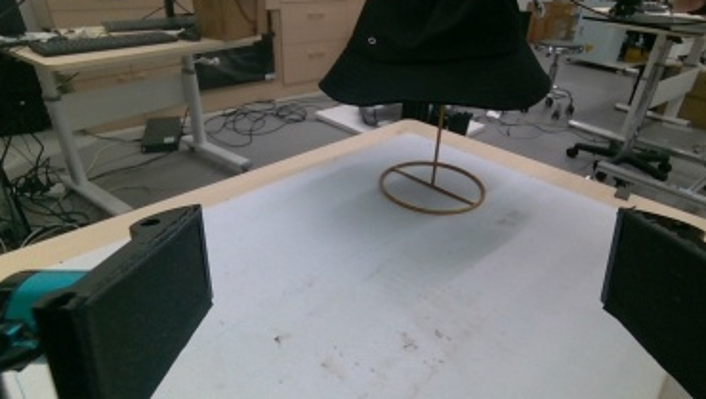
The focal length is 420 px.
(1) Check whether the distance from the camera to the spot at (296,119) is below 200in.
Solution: Yep
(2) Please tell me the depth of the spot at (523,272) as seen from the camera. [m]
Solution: 0.460m
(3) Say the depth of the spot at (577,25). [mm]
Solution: 4202mm
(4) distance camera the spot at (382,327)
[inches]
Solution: 15.2in
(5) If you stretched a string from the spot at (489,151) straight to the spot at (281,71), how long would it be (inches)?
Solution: 103.6in
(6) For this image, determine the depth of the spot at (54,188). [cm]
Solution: 182.9cm
